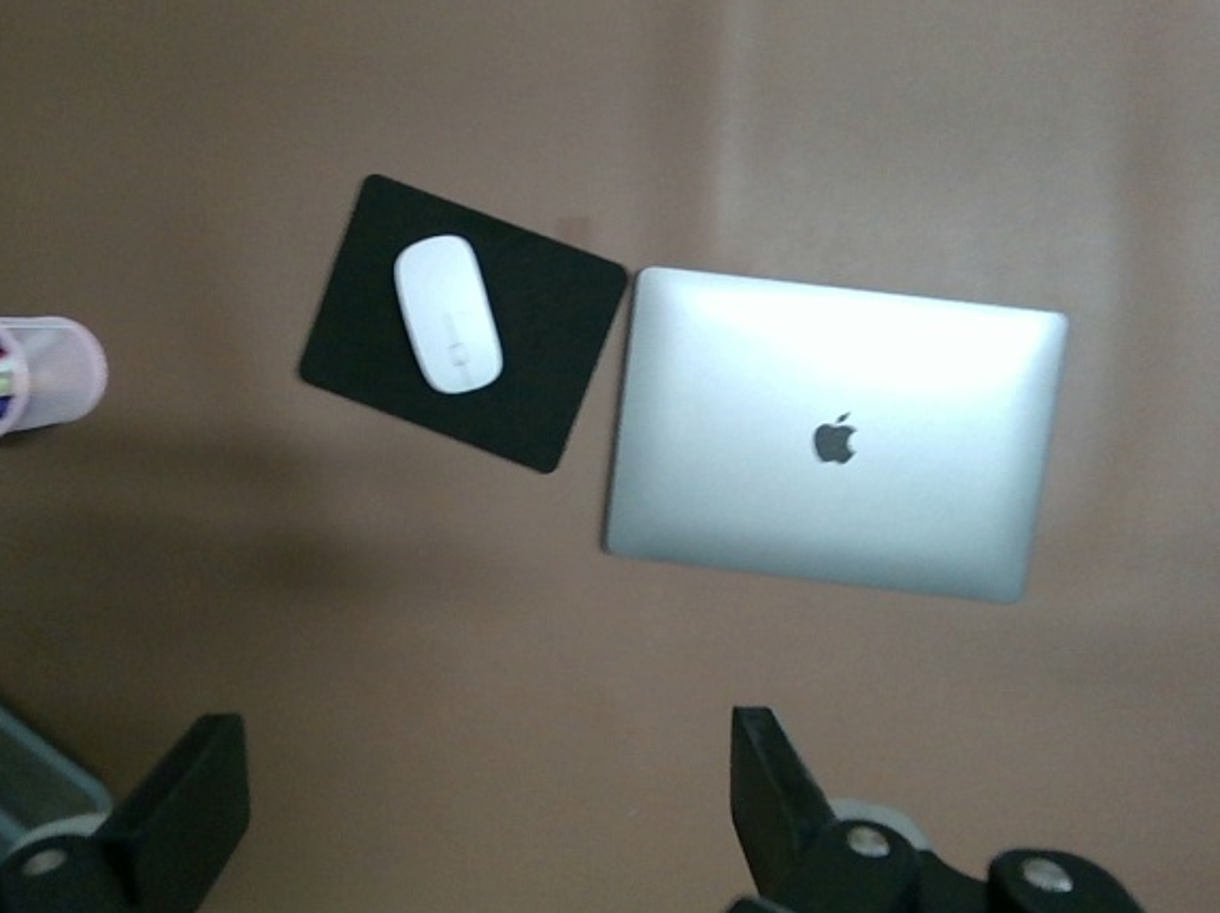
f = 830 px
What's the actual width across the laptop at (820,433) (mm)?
The laptop at (820,433): about 209 millimeters.

